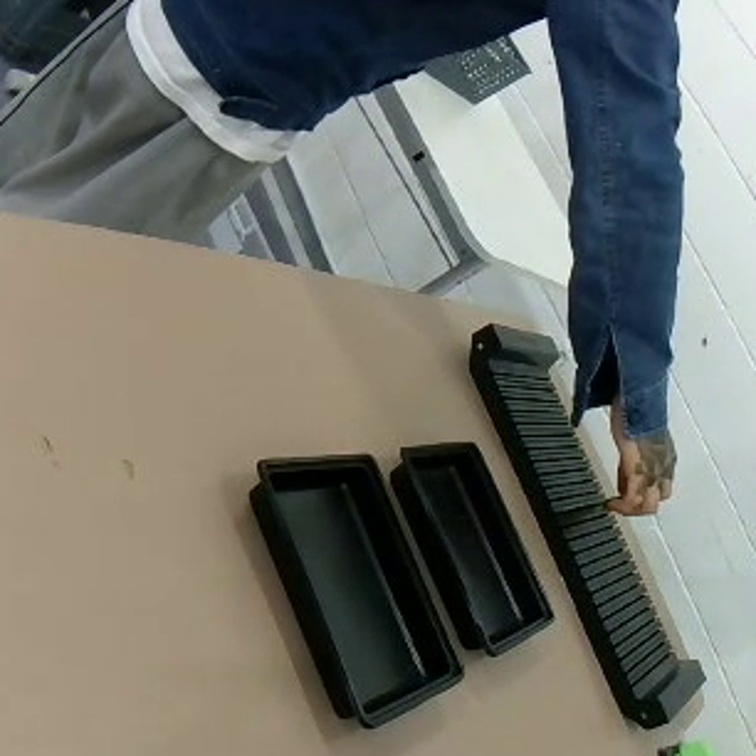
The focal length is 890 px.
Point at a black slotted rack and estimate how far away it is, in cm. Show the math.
Position in the image: (651, 680)
Endpoints: (497, 327), (673, 716)
Span in the image = √((673 − 497)² + (716 − 327)²) = 427 px
Actual span ≈ 47.0 cm
Distance = focal length × actual span / span in the image = 890 × 47.0 / 427 = 98.0 cm
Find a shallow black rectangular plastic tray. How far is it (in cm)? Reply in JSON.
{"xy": [371, 621], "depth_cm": 64.6}
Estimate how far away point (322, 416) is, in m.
0.704
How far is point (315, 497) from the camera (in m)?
0.649
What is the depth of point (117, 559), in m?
0.480
